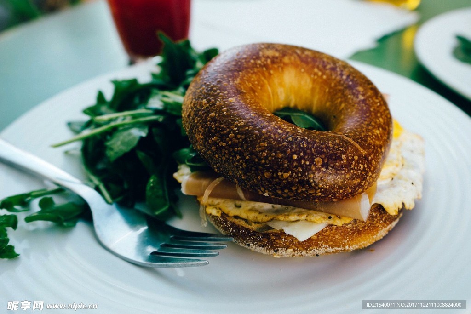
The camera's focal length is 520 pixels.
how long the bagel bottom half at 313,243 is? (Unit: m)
0.092 m, roughly.
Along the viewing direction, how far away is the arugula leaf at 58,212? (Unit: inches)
About 11.0 in.
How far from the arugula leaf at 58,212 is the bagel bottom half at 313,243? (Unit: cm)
It's about 13.6 cm.
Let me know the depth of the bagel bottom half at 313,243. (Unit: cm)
That's 26.4 cm.
